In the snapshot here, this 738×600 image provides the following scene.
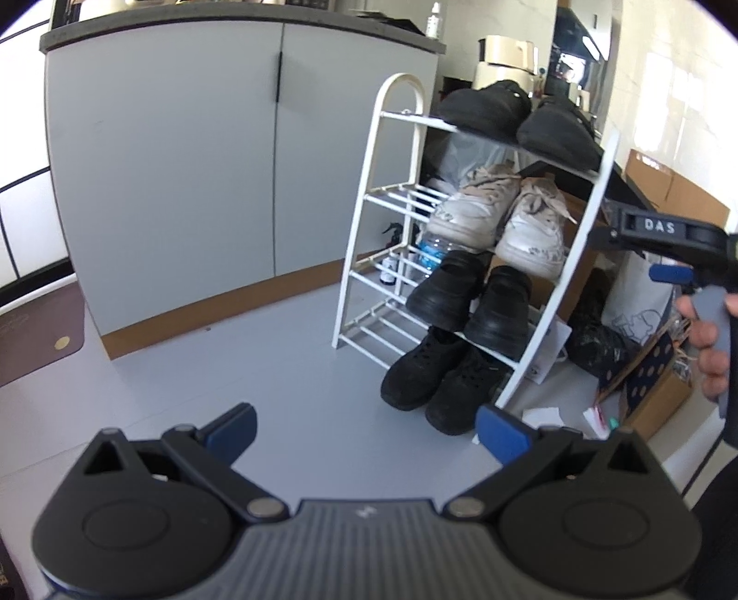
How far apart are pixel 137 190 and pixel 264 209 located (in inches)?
12.28

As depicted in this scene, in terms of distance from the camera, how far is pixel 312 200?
0.823 m

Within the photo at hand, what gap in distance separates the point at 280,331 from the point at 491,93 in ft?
2.358

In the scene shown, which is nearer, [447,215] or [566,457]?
[566,457]

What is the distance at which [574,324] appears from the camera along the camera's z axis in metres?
0.869

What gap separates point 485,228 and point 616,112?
105.2cm

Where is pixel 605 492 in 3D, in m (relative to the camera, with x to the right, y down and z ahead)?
(0.053, 0.037, 0.055)

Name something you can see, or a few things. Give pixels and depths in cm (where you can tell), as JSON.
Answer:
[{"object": "grey cabinet", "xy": [185, 162], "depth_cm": 56.3}, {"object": "water bottle", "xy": [431, 252]}, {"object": "white shoe rack", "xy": [365, 217]}]

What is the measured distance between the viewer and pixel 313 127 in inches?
27.37

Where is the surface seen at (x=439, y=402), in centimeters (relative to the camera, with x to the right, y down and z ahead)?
(13.8, 14.5, 61.9)

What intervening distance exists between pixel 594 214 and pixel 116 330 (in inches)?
38.59

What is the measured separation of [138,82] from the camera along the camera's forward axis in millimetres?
395

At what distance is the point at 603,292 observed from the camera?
2.960 feet

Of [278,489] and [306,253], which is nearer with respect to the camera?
[278,489]

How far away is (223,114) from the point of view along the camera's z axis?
21.73 inches

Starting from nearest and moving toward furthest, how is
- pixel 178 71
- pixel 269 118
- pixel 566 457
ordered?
pixel 566 457, pixel 178 71, pixel 269 118

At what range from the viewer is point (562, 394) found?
790 millimetres

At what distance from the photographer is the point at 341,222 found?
0.928 meters
